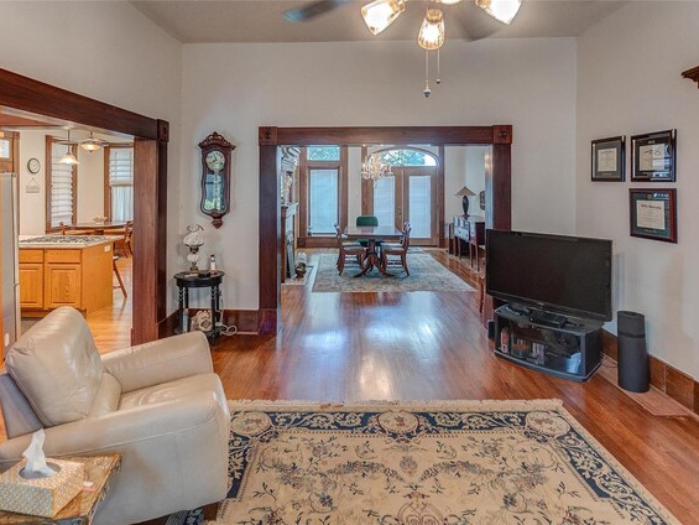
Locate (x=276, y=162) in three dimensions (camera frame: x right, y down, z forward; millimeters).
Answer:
(-768, -1048, 5015)

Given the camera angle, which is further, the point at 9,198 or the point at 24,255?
the point at 24,255

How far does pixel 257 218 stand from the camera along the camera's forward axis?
5059 millimetres

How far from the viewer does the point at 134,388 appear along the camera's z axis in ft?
8.26

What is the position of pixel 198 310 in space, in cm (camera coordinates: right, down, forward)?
(-163, 51, 514)

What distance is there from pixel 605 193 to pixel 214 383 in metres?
3.73

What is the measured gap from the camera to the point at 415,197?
13.8m

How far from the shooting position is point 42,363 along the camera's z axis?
1.82m

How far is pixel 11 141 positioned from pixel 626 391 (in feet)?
19.9

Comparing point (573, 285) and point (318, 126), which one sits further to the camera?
point (318, 126)

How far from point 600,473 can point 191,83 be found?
15.9ft

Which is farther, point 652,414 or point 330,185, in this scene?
point 330,185

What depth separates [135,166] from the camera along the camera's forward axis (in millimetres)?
4430

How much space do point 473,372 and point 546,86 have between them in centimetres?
299

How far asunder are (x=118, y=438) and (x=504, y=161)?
14.0 ft

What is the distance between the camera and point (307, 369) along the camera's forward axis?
404cm

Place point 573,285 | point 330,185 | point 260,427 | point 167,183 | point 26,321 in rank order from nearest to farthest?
point 260,427 < point 573,285 < point 167,183 < point 26,321 < point 330,185

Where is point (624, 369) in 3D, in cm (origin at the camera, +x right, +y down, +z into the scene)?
(208, 81, 360)

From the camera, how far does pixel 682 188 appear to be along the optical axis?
329 centimetres

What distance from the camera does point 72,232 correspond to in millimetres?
9616

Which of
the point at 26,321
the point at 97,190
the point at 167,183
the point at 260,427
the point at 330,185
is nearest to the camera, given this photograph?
the point at 260,427

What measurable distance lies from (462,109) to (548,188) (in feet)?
3.96

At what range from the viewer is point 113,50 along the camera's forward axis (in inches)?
148
